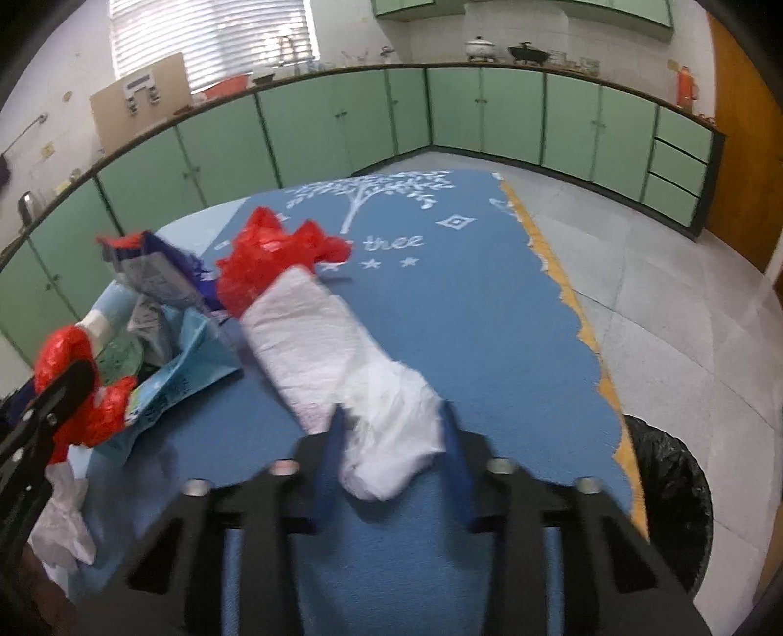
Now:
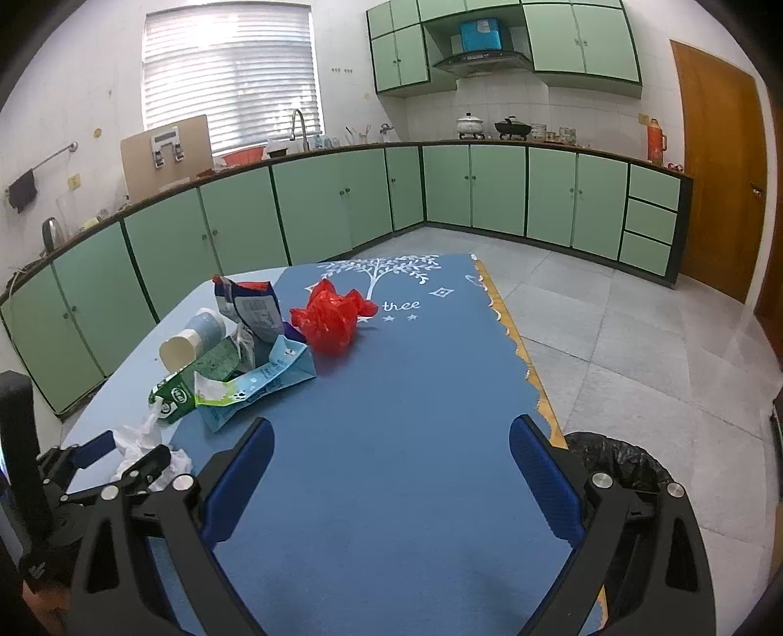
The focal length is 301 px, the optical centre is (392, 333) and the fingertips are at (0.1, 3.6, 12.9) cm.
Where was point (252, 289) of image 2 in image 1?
[130, 247]
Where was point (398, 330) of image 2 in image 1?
[386, 280]
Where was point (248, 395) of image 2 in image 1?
[141, 412]
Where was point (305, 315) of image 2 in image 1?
[226, 271]
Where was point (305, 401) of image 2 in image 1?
[226, 410]
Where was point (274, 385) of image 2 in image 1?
[177, 391]
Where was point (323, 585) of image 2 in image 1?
out of view
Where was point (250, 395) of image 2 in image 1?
[142, 412]
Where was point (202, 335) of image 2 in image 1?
[111, 315]
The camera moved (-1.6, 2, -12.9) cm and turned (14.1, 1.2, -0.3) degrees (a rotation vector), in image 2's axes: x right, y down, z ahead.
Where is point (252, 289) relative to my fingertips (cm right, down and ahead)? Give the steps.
Match in image 1: (130, 247)
Lens distortion: too large to triangulate
Estimated depth ~ 23.9 cm
Right of the camera ~ -12.1 cm
Down from the camera ~ -3.8 cm
From the fingertips = (right, down, depth) - fingertips = (-12.1, -3.8, 23.9) - (0.1, 3.6, 12.9) = (-12.2, -7.4, 11.0) cm
Would closing now pinch that exact spot? no
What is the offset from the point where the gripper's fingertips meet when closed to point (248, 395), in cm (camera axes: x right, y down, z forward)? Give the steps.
Match in image 1: (141, 412)
Lens distortion: too large to triangulate
Estimated depth ~ 22.6 cm
Right of the camera ~ -11.9 cm
Down from the camera ~ 5.1 cm
From the fingertips = (right, down, depth) - fingertips = (-11.9, 5.1, 22.6) - (0.1, 3.6, 12.9) = (-12.0, 1.5, 9.7) cm
Would closing now pinch that exact spot? no
